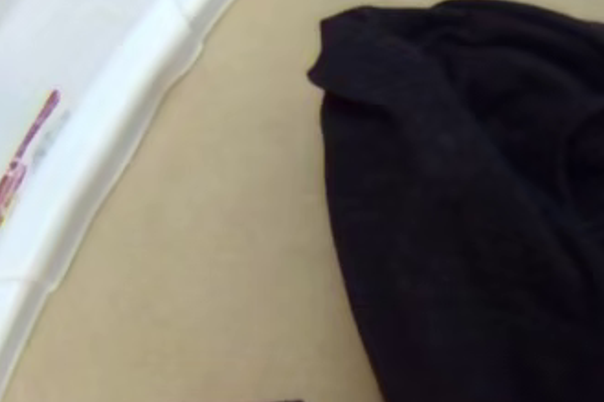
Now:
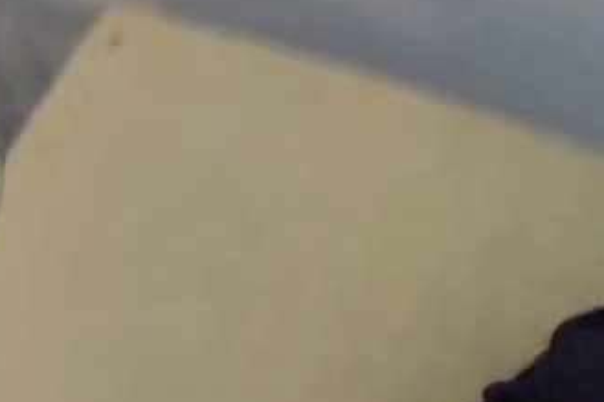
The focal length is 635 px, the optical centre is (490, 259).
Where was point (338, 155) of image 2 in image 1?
out of view
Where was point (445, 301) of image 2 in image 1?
out of view
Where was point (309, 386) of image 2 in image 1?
out of view
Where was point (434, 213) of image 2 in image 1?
out of view
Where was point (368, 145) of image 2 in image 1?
out of view
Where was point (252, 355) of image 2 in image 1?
out of view
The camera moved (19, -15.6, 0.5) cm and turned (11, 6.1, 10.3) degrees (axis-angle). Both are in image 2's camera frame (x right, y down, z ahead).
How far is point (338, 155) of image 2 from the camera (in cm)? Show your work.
In image 1: out of view, so can't triangulate
Depth ≈ 34.5 cm
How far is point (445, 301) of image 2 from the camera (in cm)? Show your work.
In image 1: out of view, so can't triangulate
Depth ≈ 32.4 cm
